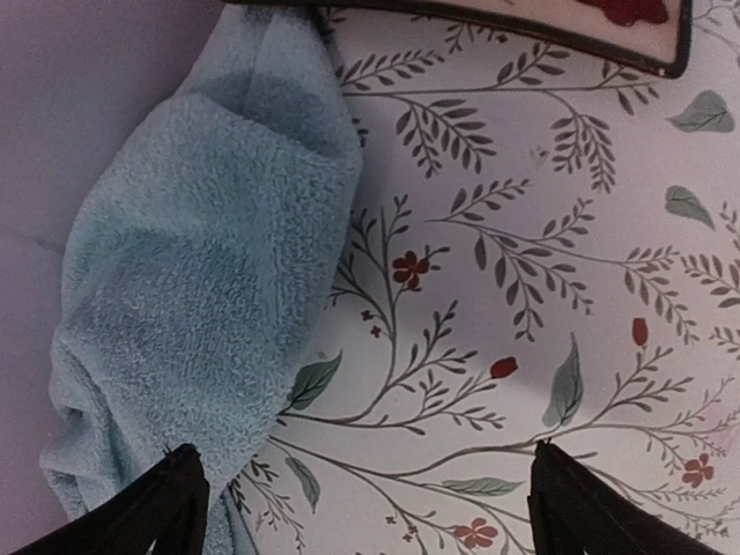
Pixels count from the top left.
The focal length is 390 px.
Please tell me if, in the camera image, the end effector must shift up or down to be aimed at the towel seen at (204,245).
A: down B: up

B

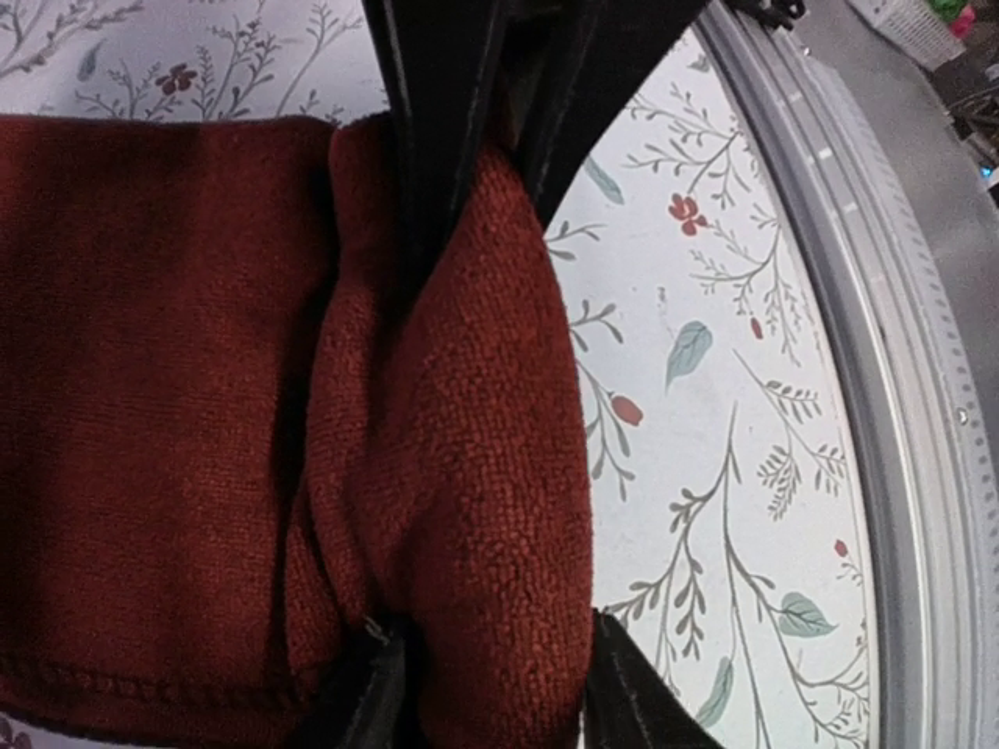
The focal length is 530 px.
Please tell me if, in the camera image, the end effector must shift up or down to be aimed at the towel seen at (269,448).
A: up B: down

A

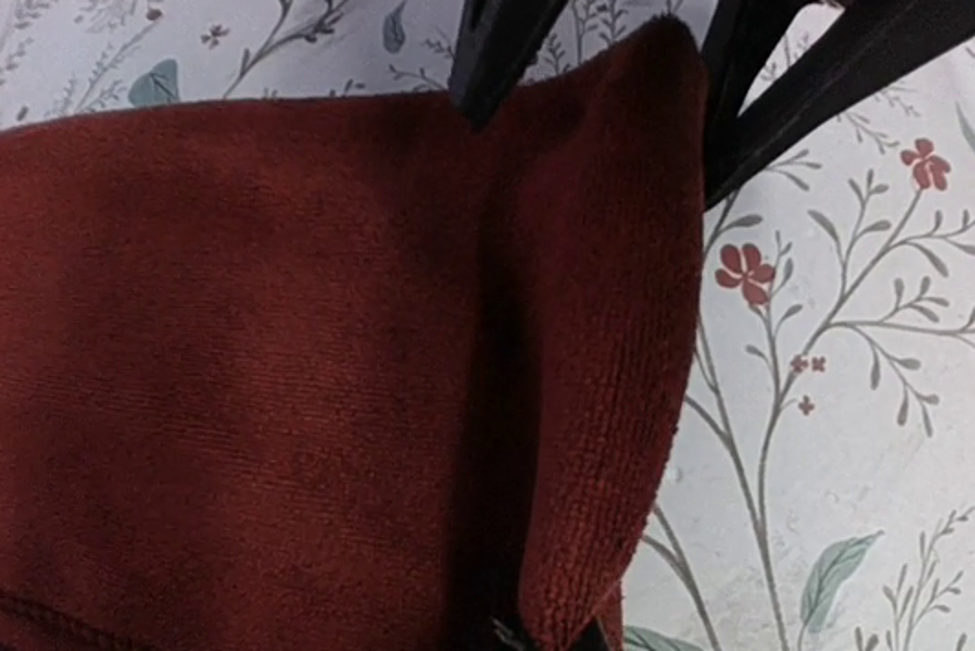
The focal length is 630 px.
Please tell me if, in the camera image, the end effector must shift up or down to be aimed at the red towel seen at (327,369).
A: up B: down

A

